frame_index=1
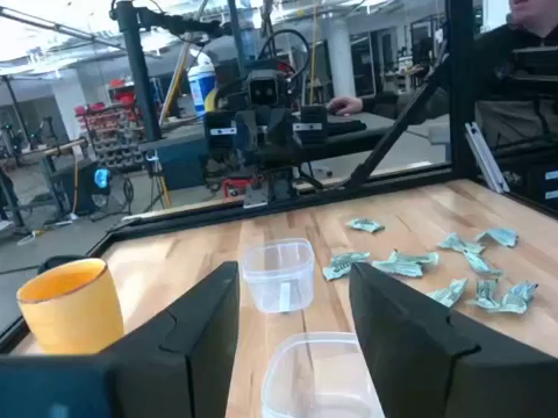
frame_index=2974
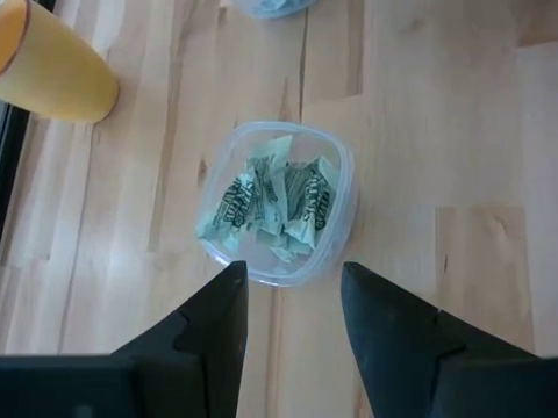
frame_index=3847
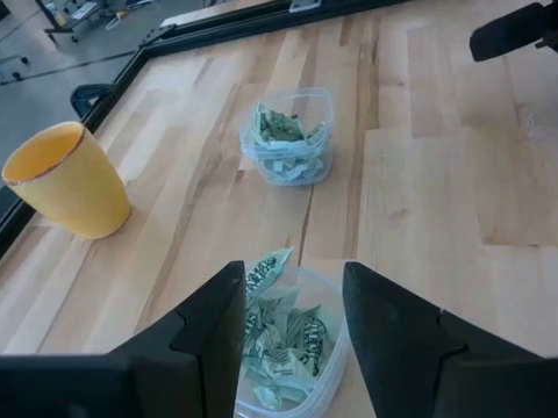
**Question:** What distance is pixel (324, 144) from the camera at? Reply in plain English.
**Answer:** In this image, the depth of pixel (324, 144) is roughly 12.8 inches.

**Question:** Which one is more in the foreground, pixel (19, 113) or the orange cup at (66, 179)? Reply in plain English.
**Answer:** Between pixel (19, 113) and the orange cup at (66, 179), the one more in the foreground is the orange cup at (66, 179).

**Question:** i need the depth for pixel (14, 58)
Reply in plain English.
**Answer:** The distance between the camera and pixel (14, 58) comes out to 152.0 inches.

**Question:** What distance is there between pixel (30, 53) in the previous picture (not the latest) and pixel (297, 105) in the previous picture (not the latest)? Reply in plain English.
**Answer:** The distance from pixel (30, 53) in the previous picture (not the latest) to pixel (297, 105) in the previous picture (not the latest) is 8.4 inches.

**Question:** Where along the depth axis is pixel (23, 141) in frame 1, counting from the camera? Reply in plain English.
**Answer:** From where the picture was taken, pixel (23, 141) in frame 1 is about 164.8 inches away.

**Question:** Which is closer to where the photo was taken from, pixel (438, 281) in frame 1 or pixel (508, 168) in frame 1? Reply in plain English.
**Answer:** From the camera's viewpoint, the closer of pixel (438, 281) in frame 1 and pixel (508, 168) in frame 1 is pixel (438, 281) in frame 1.

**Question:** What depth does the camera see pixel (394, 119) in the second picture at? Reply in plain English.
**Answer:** The estimated depth of pixel (394, 119) in the second picture from the camera is 9.6 inches.

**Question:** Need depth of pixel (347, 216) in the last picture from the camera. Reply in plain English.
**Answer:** Looking through the camera, pixel (347, 216) in the last picture is about 12.7 inches away.

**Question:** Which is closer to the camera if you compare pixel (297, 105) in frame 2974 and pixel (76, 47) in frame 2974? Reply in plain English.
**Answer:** Measured from the camera, the closer of pixel (297, 105) in frame 2974 and pixel (76, 47) in frame 2974 is pixel (297, 105) in frame 2974.

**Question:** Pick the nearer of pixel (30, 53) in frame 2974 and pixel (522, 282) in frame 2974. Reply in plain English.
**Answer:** Looking at pixel (30, 53) in frame 2974 and pixel (522, 282) in frame 2974, the camera sits closer to pixel (522, 282) in frame 2974.

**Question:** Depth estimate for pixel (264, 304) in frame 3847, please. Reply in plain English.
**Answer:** Measured from the camera, pixel (264, 304) in frame 3847 is 9.0 inches away.

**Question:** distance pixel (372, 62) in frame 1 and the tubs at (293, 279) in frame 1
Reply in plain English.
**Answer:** A string stretched from pixel (372, 62) in frame 1 to the tubs at (293, 279) in frame 1 would measure 148.5 inches.

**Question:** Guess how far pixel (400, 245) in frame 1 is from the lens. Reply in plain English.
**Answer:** The camera is separated from pixel (400, 245) in frame 1 by 22.6 inches.

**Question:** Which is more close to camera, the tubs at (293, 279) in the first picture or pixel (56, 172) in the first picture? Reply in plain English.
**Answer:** Looking at the tubs at (293, 279) in the first picture and pixel (56, 172) in the first picture, the camera sits closer to the tubs at (293, 279) in the first picture.

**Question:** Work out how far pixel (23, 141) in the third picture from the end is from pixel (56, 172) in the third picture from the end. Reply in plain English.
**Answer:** The segment joining pixel (23, 141) in the third picture from the end and pixel (56, 172) in the third picture from the end has a length of 35.5 inches.

